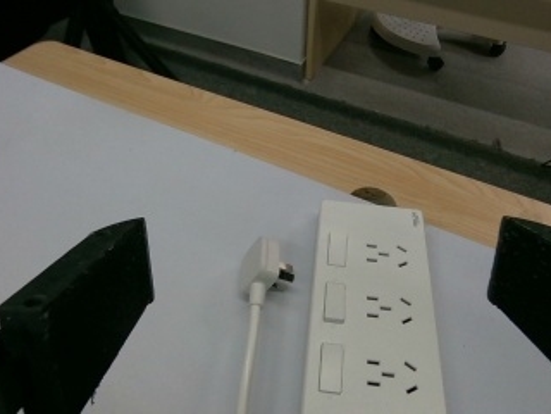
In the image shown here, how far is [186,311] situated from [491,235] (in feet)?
0.933

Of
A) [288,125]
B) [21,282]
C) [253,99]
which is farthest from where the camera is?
[253,99]

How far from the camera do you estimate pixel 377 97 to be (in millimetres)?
1497

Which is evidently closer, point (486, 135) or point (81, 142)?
point (81, 142)

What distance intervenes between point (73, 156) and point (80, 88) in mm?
157

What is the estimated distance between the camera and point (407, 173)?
39.9 centimetres

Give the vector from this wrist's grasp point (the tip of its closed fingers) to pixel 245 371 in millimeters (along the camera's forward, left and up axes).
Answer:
(118, 31, -94)

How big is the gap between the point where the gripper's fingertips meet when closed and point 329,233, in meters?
0.186

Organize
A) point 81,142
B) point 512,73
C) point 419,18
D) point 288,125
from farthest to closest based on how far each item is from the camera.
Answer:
point 512,73 > point 419,18 > point 288,125 > point 81,142

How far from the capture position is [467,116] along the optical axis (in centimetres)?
142.6

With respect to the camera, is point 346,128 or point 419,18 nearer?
point 419,18

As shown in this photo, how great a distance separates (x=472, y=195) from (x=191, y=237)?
0.283 m

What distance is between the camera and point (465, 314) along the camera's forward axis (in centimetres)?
27.8

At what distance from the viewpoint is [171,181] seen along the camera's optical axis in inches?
14.28

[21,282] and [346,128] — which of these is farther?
[346,128]

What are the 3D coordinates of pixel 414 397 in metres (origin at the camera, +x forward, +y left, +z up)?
(0.221, -0.083, -0.114)

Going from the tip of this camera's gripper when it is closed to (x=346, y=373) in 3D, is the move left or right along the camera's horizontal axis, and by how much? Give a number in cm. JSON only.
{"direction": "right", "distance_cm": 3.2}

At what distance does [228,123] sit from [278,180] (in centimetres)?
12.9

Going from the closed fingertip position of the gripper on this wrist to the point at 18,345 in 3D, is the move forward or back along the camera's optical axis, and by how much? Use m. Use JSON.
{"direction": "back", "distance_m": 0.054}

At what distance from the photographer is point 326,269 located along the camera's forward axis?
274mm

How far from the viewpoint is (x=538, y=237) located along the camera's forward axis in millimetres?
78

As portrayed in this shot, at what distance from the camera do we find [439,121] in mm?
1402

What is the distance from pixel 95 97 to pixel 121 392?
0.374 meters

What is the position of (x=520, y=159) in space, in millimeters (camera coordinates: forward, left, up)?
(1279, -862, 166)

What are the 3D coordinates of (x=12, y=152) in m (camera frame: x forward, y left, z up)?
(0.391, 0.270, 0.056)

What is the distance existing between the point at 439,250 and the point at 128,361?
0.256 m

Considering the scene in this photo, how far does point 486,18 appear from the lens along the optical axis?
1114 millimetres
